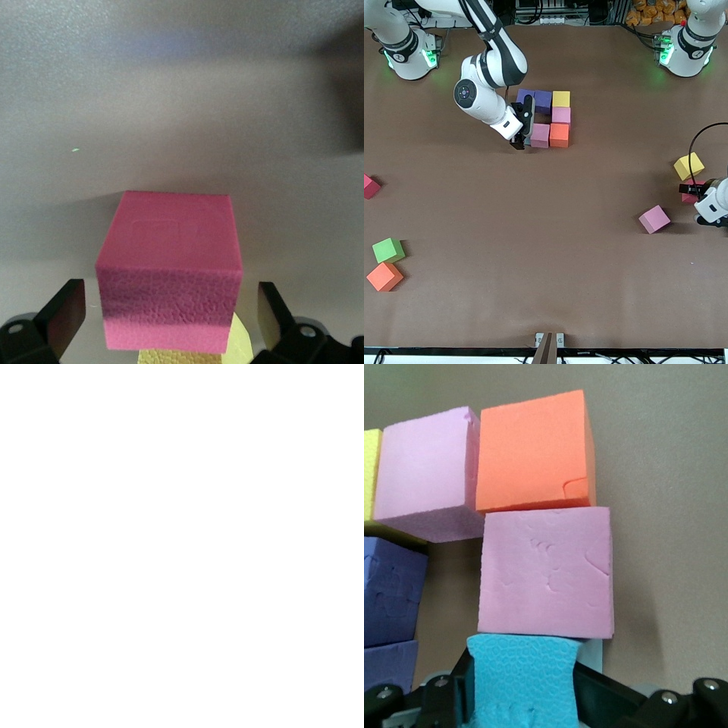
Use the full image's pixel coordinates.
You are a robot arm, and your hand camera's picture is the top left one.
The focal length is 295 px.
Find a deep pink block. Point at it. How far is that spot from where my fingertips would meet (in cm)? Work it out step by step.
Where the fingertips would meet: at (171, 296), depth ≈ 16.4 cm
Deep pink block: at (169, 262), depth ≈ 12.2 cm
Forward = object depth - fingertip depth = 12.2 - 16.4 = -4.2 cm
Right of the fingertips ≈ 0.2 cm
Down from the fingertips ≈ -3.0 cm
Distance = √(forward² + right² + down²) = √((-4.2)² + 0.2² + (-3.0)²) = 5.2 cm
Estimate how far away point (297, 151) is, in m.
0.157
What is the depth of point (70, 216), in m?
0.178
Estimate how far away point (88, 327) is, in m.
0.232
